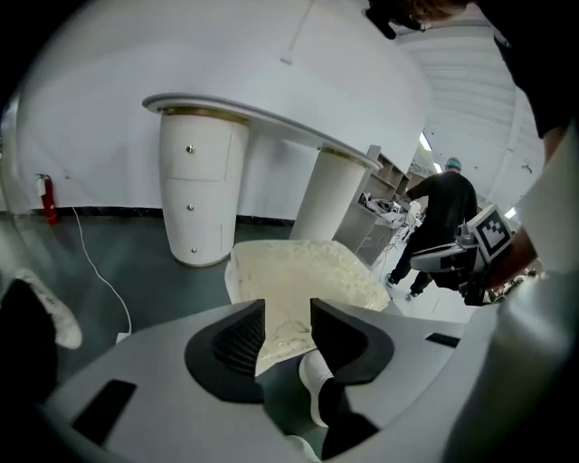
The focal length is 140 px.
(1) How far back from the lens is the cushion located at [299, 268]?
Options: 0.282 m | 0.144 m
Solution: 0.282 m
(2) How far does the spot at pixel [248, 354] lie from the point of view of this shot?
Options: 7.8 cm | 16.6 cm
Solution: 7.8 cm
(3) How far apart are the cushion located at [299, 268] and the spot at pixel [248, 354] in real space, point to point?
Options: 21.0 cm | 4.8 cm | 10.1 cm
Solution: 21.0 cm
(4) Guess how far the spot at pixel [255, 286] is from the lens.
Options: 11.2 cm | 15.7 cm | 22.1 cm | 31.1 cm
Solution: 22.1 cm
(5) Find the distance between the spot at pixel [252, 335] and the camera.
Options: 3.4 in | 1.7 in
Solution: 3.4 in
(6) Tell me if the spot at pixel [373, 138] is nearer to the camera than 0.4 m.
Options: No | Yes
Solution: No
